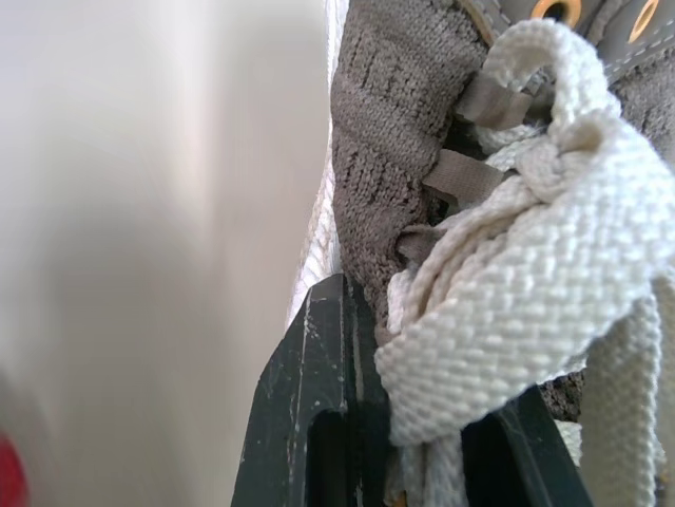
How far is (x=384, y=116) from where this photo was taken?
0.08 m

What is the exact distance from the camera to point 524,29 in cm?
6.2

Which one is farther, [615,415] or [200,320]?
[200,320]

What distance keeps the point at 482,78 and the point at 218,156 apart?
16.4cm

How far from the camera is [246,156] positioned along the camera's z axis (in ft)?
0.71

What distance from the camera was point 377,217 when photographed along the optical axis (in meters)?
0.08

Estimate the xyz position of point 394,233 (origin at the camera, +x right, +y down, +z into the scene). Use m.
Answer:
(0.010, -0.003, 0.076)

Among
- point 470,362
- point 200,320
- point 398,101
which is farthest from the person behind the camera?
point 200,320

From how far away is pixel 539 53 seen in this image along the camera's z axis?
0.06m

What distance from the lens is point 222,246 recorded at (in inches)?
7.58

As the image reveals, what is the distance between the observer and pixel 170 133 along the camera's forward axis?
0.660ft

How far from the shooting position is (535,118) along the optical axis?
68mm

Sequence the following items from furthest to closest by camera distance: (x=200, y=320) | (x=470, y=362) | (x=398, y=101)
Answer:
(x=200, y=320), (x=398, y=101), (x=470, y=362)

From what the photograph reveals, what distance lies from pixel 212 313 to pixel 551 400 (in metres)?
0.14

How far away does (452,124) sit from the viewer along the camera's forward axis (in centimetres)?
7.6

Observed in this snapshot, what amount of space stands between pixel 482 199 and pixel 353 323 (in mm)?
30

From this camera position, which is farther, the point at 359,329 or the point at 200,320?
the point at 200,320

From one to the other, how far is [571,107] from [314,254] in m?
0.06

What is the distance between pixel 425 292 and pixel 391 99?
36 millimetres

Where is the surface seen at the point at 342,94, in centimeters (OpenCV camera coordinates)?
(0.0, -3.1, 8.0)

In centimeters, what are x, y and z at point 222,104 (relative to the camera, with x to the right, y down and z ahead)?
(-6.3, -7.9, 22.0)

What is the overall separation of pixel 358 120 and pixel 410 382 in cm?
4.8

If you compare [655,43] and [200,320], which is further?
[200,320]
